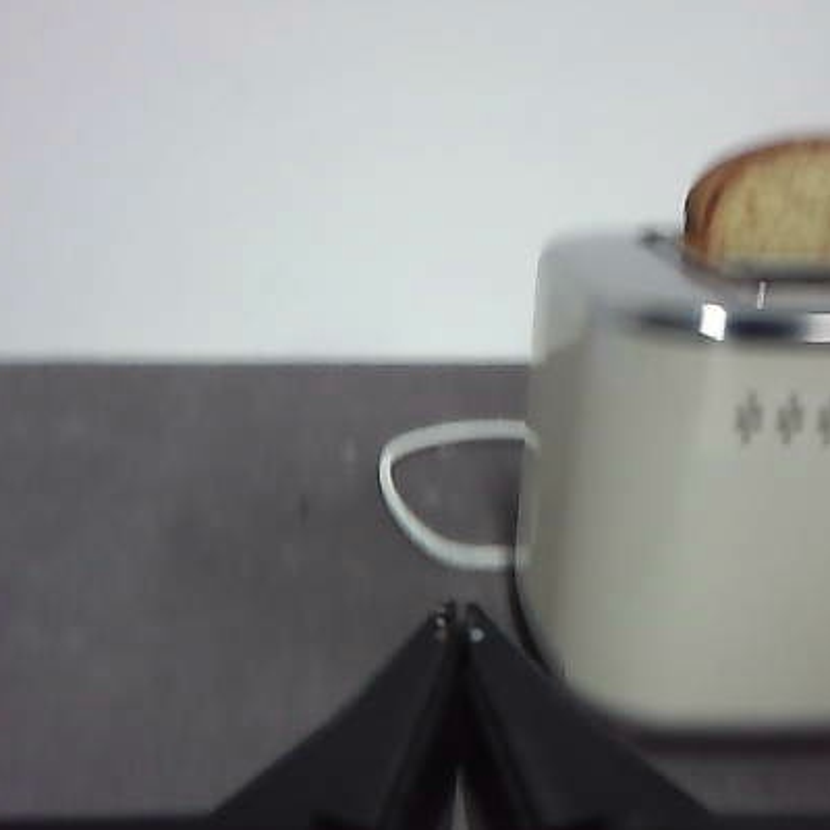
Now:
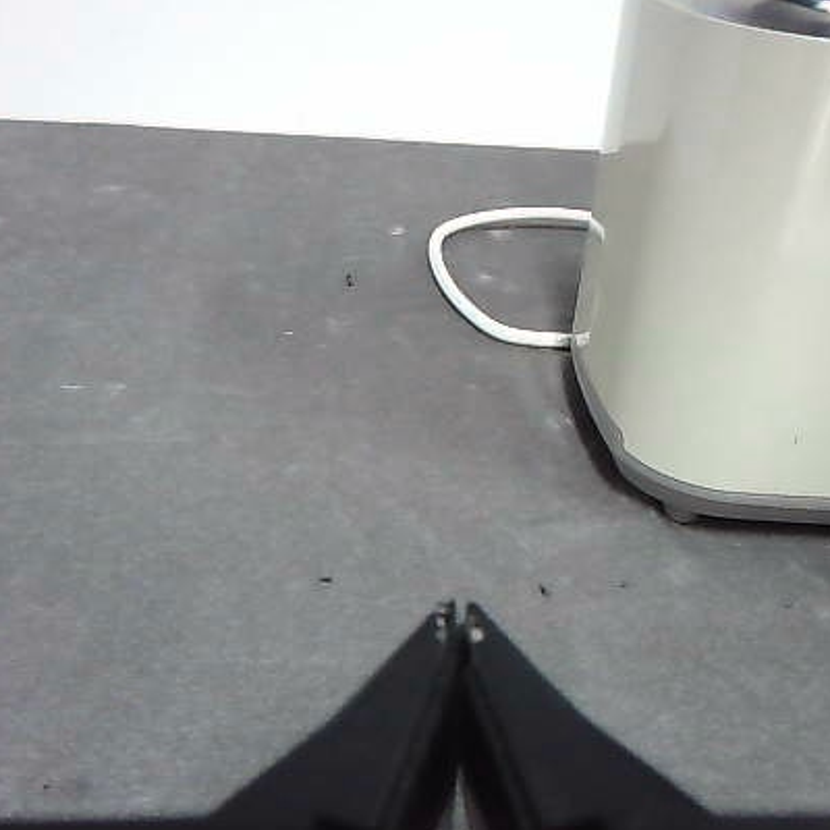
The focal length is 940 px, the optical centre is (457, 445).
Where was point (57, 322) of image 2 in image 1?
[21, 569]
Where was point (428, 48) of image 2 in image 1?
[373, 280]
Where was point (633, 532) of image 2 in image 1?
hidden
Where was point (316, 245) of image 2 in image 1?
[272, 473]
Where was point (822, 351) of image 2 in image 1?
[735, 590]
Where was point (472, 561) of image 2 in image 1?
hidden
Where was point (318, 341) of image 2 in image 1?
[275, 574]
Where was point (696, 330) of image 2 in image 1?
[621, 574]
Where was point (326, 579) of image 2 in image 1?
out of view
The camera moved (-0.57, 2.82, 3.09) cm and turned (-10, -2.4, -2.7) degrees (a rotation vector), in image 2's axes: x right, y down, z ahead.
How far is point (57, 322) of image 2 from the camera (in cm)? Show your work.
Same point in image 1: (21, 569)
Lens distortion: small
Corrected for the turn = (21, 569) rotated by (10, 2.4, 2.7) degrees = (69, 384)
Parallax in y = 384 - 322 = 62 px
Pixels from centre = 384 - 445 = -61 px
Depth = (focal length * move down - pixels from centre * move ahead) / parallax = (940 * 2.82 - (-61) * 3.09) / 62 = (2650.8 - (-188.49)) / 62 = 2839.29 / 62 = 45.8 cm
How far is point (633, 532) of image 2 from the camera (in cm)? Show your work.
Same point in image 1: hidden, so can't triangulate
Depth by eye ≈ 35.2 cm
